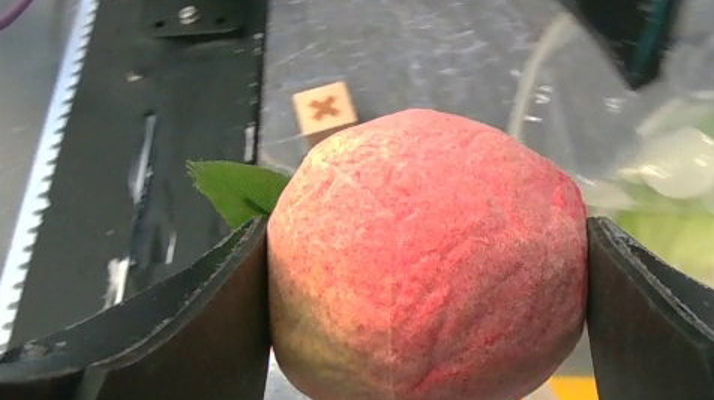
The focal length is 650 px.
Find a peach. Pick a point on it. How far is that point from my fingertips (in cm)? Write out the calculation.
Where the fingertips would meet: pixel (433, 229), depth ~ 15.0 cm
Peach: pixel (426, 267), depth ~ 11.2 cm
Ahead = object depth - fingertip depth = 11.2 - 15.0 = -3.8 cm
Right of the fingertips ~ -0.1 cm
Down from the fingertips ~ 0.2 cm
Straight-line distance = sqrt(ahead**2 + right**2 + down**2) = sqrt((-3.8)**2 + (-0.1)**2 + 0.2**2) = 3.8 cm
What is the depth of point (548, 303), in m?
0.121
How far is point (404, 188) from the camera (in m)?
0.119
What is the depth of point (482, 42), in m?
0.427
